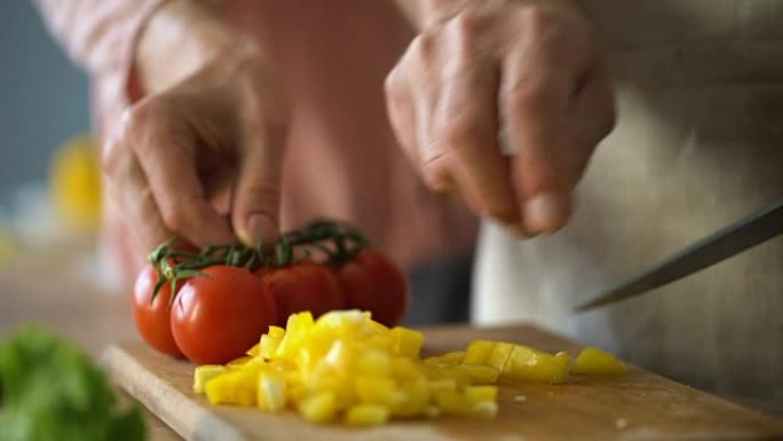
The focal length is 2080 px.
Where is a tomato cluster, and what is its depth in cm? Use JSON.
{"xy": [261, 289], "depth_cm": 95.4}
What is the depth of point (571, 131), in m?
0.883
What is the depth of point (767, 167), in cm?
100.0
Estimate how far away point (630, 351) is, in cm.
107.2
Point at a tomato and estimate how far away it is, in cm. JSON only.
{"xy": [221, 314], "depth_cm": 94.0}
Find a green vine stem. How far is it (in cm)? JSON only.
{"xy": [258, 256], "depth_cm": 99.9}
